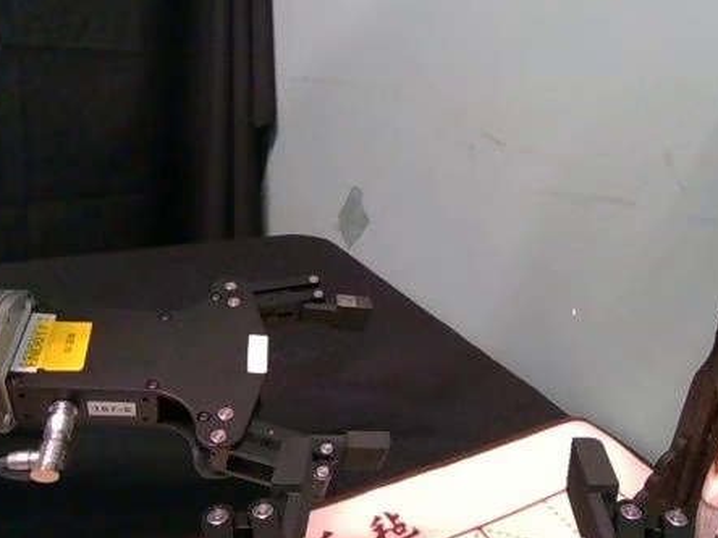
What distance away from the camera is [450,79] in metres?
0.577

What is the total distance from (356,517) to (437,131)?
370 mm

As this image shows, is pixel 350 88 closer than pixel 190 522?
No

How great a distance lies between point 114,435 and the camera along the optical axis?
41.5 centimetres

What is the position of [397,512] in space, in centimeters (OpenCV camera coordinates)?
(2.3, 14.2, 37.1)

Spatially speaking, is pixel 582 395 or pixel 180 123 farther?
pixel 180 123

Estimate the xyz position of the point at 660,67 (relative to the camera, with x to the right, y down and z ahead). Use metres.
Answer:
(0.200, -0.135, 0.402)

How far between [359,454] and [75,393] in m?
0.132

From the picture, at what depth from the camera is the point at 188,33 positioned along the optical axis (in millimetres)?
841

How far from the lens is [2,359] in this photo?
0.260 m

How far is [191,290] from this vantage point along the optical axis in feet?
1.988

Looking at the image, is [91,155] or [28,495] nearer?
[28,495]

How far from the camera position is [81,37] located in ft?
2.602

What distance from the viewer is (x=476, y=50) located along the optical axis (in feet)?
1.779

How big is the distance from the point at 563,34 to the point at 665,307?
216 mm

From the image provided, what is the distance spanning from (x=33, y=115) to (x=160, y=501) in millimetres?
602

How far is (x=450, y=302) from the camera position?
61.9cm

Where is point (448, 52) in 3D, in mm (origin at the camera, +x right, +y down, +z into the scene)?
(83, -199, 574)

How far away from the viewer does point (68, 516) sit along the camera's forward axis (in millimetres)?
362

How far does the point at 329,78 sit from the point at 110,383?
576 millimetres

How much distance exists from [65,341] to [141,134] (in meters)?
0.660

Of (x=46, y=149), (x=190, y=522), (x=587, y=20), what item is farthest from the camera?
(x=46, y=149)

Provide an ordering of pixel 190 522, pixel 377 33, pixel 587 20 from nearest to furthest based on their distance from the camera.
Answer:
pixel 190 522, pixel 587 20, pixel 377 33
